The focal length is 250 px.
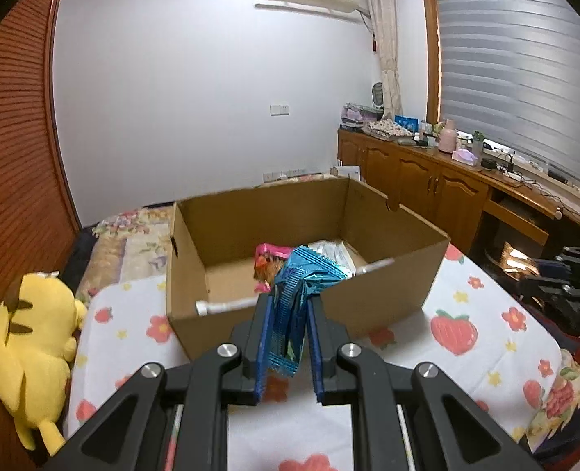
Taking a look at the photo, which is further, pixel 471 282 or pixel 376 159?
pixel 376 159

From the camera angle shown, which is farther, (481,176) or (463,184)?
(463,184)

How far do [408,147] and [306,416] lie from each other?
1.762 meters

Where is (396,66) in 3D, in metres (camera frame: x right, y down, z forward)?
(0.940, -1.497, 1.709)

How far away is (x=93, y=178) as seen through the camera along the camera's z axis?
157.5 cm

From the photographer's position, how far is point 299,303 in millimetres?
118

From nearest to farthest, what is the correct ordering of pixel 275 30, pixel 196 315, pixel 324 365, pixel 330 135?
1. pixel 324 365
2. pixel 196 315
3. pixel 275 30
4. pixel 330 135

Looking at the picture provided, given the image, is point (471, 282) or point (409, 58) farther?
point (409, 58)

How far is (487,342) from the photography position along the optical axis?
24.9 centimetres

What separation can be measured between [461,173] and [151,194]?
2272 mm

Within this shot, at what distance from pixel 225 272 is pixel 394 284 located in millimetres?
269

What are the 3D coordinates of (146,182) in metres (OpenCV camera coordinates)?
(-1.183, -0.440, 1.812)

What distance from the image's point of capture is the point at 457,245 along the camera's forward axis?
52.31 inches

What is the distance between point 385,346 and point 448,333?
10.0 cm

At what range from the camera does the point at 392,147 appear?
166.7 cm

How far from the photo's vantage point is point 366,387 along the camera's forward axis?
0.061m

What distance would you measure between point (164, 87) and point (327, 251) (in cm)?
189.1

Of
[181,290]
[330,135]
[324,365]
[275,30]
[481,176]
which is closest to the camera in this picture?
[324,365]

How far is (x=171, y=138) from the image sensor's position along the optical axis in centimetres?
173.5

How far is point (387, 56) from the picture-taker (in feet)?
5.405

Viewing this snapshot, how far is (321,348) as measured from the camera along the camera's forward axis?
81mm

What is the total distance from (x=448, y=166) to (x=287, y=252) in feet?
4.458

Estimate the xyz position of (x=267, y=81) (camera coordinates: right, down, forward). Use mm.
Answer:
(-192, -1274, 1803)
